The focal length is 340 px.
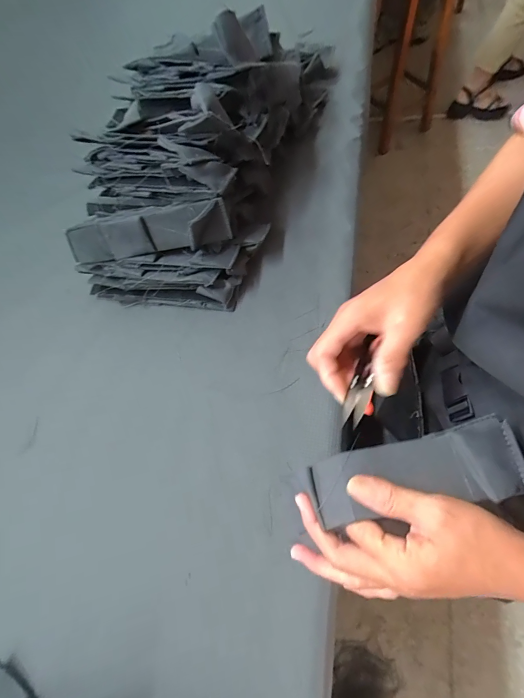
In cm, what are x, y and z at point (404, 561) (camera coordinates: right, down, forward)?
(8.3, 12.4, 19.6)

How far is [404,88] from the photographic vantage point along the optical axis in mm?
1389

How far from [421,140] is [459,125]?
7.48 inches

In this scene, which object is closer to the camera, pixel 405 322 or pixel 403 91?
pixel 405 322

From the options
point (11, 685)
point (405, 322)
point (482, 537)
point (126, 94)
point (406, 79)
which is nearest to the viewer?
point (482, 537)

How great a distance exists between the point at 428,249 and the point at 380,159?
151.7cm

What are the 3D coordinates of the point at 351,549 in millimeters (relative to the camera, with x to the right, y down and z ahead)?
(60, 135, 227)

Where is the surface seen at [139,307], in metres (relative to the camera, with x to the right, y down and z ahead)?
(-0.163, -0.055, 0.451)

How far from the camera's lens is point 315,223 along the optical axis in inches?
18.16

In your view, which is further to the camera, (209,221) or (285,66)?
(285,66)

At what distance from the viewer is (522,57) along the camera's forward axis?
1.637 meters

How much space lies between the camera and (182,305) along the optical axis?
43.5 cm

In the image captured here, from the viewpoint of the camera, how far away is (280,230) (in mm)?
457

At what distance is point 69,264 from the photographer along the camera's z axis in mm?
465

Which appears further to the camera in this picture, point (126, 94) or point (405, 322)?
point (126, 94)

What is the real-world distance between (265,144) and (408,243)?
1.091 m

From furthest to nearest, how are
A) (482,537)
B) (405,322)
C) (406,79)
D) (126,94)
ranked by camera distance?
(406,79), (126,94), (405,322), (482,537)

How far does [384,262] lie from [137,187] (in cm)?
113.5

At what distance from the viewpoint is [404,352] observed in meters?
0.239

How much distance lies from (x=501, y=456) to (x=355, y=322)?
0.126 m

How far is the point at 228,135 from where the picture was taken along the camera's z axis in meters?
0.368

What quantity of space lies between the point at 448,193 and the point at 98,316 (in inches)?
60.96

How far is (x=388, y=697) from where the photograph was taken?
2.832ft
